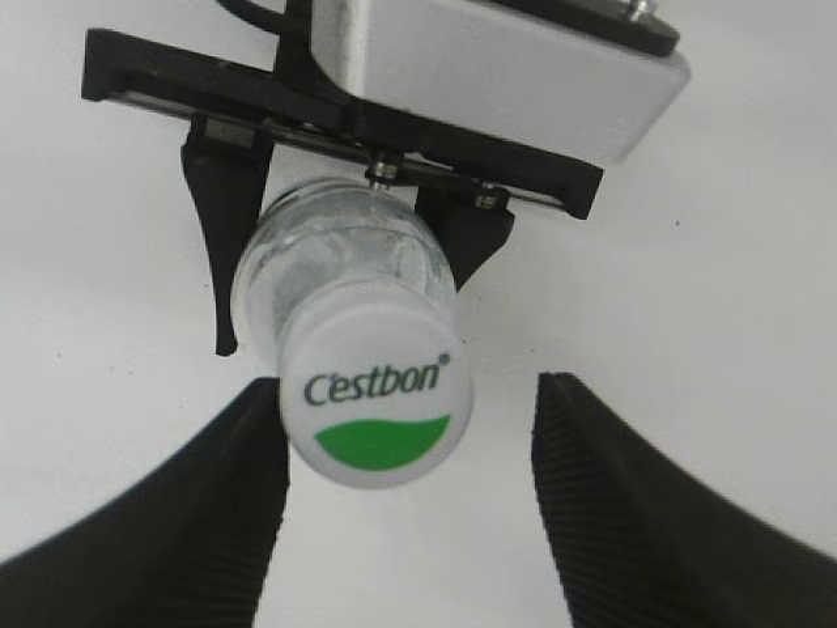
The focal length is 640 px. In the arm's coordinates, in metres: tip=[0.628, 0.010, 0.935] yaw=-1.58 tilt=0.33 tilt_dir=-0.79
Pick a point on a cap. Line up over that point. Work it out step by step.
Cap: at (377, 407)
Spot straight below the gripper: (415, 424)
Gap right in the picture ≈ -0.011 m
Gap up in the picture ≈ 0.012 m
Picture right, in the arm's axes = (cos(yaw), sin(yaw)) = (cos(-1.58), sin(-1.58)) = (-0.009, -1.000)
Picture up, in the arm's axes = (-sin(yaw), cos(yaw)) = (1.000, -0.009)
Move = gap right × picture right + gap up × picture up = -0.011 × (-0.009, -1.000) + 0.012 × (1.000, -0.009) = (0.012, 0.011) m
Target = tip + move = (0.628, 0.010) + (0.012, 0.011) = (0.640, 0.021) m
Distance to move = √(0.012² + 0.011²) = 0.016 m
Lined up already (within 0.02 m)? 0.016 < 0.02, so yes
